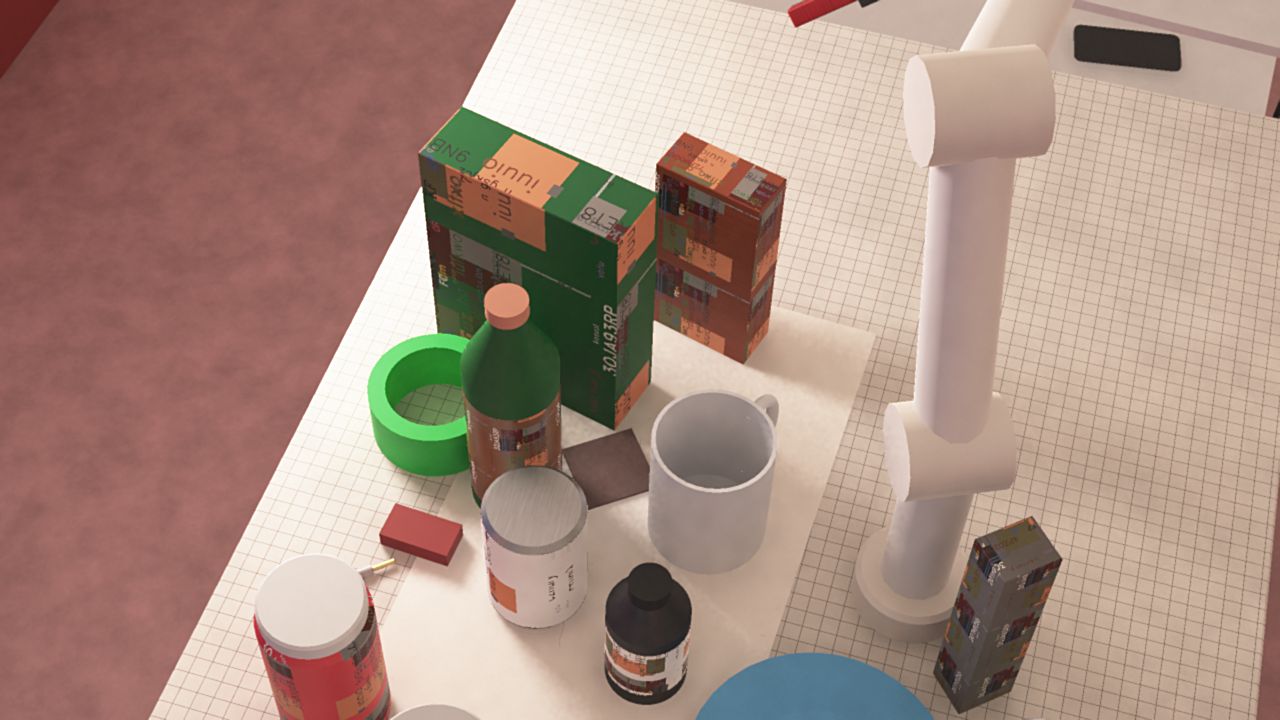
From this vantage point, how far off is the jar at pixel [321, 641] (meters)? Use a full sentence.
Measured from the camera, the jar at pixel [321, 641] is 1.14m away.
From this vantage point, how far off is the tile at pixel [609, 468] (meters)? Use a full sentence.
Measured from the camera, the tile at pixel [609, 468] is 1.40m away.
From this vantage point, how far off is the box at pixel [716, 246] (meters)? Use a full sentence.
Measured from the camera, the box at pixel [716, 246] is 1.38m away.
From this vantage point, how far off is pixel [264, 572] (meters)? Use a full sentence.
Measured from the camera, pixel [264, 572] is 1.34m away.
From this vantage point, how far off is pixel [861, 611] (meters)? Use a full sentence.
Measured from the camera, pixel [861, 611] is 1.32m away.
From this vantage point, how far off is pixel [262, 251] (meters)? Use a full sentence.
Measured from the camera, pixel [262, 251] is 2.68m away.
